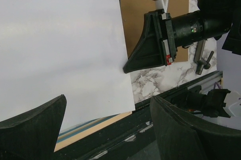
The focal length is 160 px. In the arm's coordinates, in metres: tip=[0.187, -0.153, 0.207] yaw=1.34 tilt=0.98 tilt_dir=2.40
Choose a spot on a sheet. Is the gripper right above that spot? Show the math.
Sheet: at (55, 42)
Going straight down, the gripper lands at: (55, 84)
Error right in the picture: about 0.002 m
Error up in the picture: about 0.082 m
Picture right, in the arm's axes = (cos(yaw), sin(yaw)) = (cos(1.34), sin(1.34)) = (0.229, 0.973)
Picture up, in the arm's axes = (-sin(yaw), cos(yaw)) = (-0.973, 0.229)
Move = error right * picture right + error up * picture up = 0.002 * (0.229, 0.973) + 0.082 * (-0.973, 0.229) = (-0.079, 0.021) m
New position = tip + move = (0.187, -0.153) + (-0.079, 0.021) = (0.108, -0.132) m
Distance to move = sqrt((-0.079)^2 + 0.021^2) = 0.082 m
Lined up (within 0.02 m)? 0.082 >= 0.02, so no
